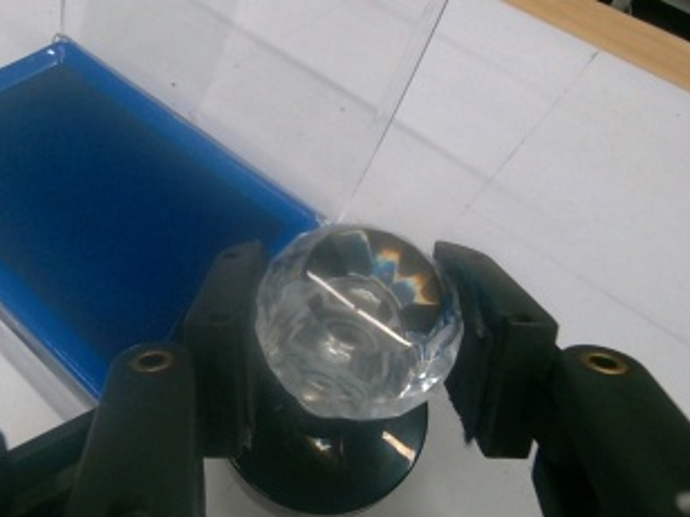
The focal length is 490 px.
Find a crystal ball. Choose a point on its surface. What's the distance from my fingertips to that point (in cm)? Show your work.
Where the fingertips would meet: pixel (346, 296), depth ≈ 11.2 cm
Crystal ball: pixel (359, 327), depth ≈ 8.0 cm
Forward = object depth - fingertip depth = 8.0 - 11.2 = -3.2 cm
Right of the fingertips ≈ 0.0 cm
Down from the fingertips ≈ 0.3 cm
Distance = √(forward² + right² + down²) = √((-3.2)² + 0.0² + 0.3²) = 3.2 cm
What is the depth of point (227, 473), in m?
0.128
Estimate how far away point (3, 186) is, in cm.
15.3
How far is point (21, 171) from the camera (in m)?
0.157
